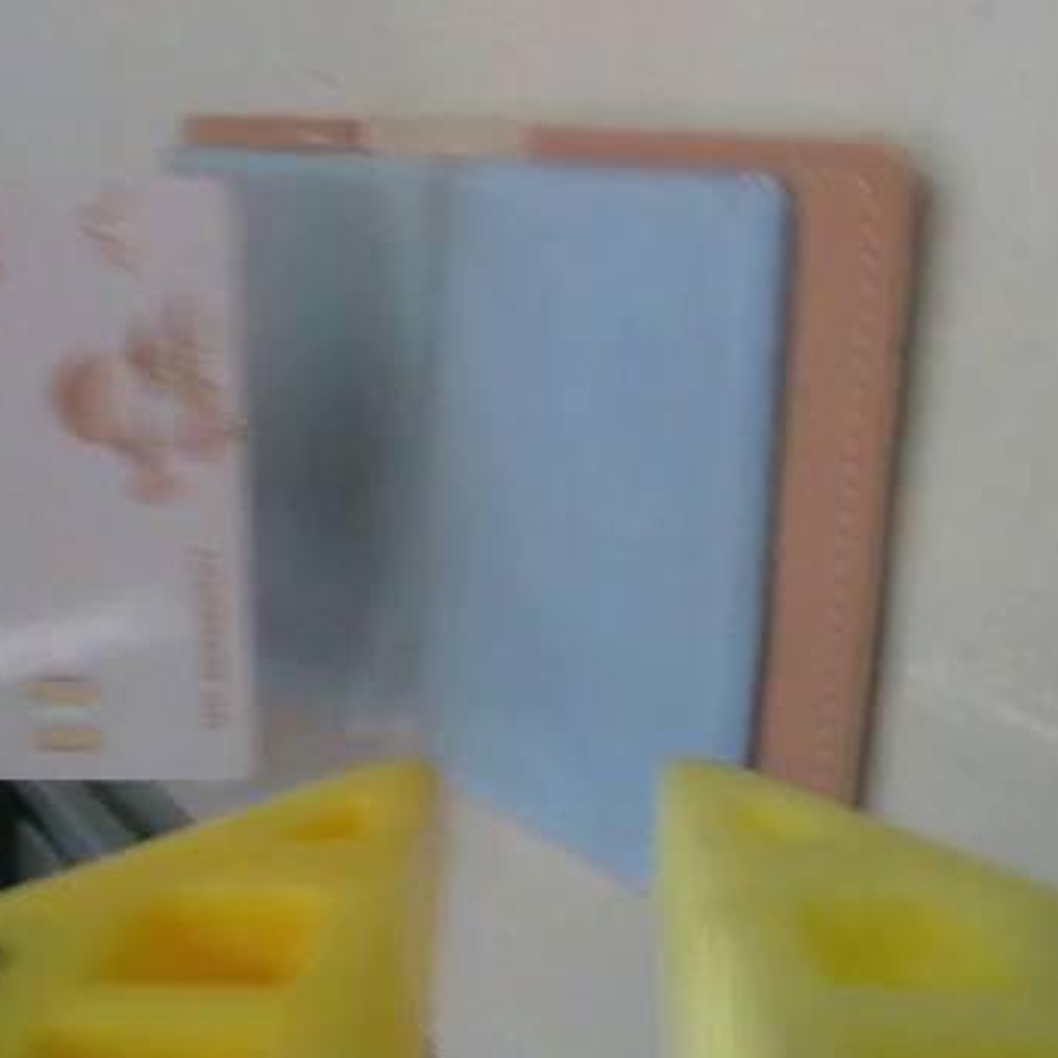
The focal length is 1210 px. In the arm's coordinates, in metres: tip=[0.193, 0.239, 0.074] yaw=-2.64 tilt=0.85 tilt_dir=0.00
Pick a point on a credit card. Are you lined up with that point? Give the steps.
Credit card: pixel (53, 481)
Spot straight below the gripper: (931, 650)
Offset right in the picture ≈ -0.097 m
Offset up in the picture ≈ 0.014 m
Picture right, in the arm's axes = (cos(yaw), sin(yaw)) = (cos(-2.64), sin(-2.64)) = (-0.877, -0.481)
Picture up, in the arm's axes = (-sin(yaw), cos(yaw)) = (0.481, -0.877)
Move = offset right × picture right + offset up × picture up = -0.097 × (-0.877, -0.481) + 0.014 × (0.481, -0.877) = (0.092, 0.034) m
New position = tip + move = (0.193, 0.239) + (0.092, 0.034) = (0.285, 0.273) m
Length of the move = √(0.092² + 0.034²) = 0.098 m
Lined up (within 0.02 m)? 0.098 ≥ 0.02, so no
